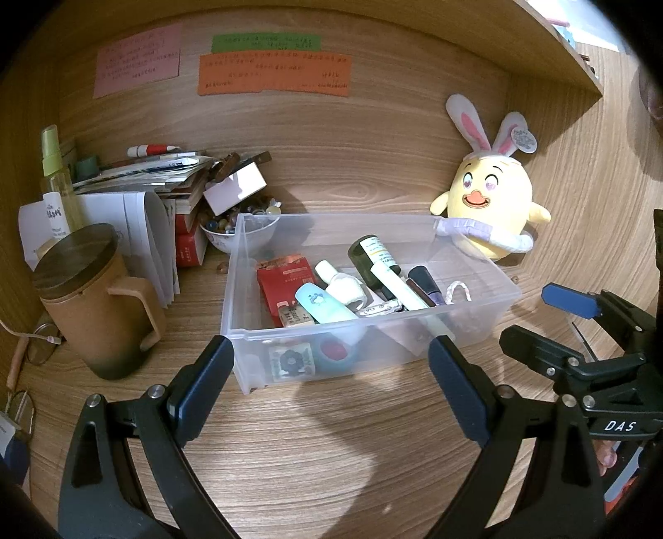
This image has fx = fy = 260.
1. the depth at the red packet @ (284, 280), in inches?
Approximately 10.0 in.
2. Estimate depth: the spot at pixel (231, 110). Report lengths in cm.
About 27.6 cm from the camera.
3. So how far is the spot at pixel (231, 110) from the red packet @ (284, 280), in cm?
Just about 24.0 cm.
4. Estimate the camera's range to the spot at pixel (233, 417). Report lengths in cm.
Roughly 16.0 cm from the viewpoint.
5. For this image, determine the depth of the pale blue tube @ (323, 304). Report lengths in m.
I'd say 0.213 m.
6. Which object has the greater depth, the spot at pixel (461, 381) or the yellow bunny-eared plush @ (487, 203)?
That would be the yellow bunny-eared plush @ (487, 203).
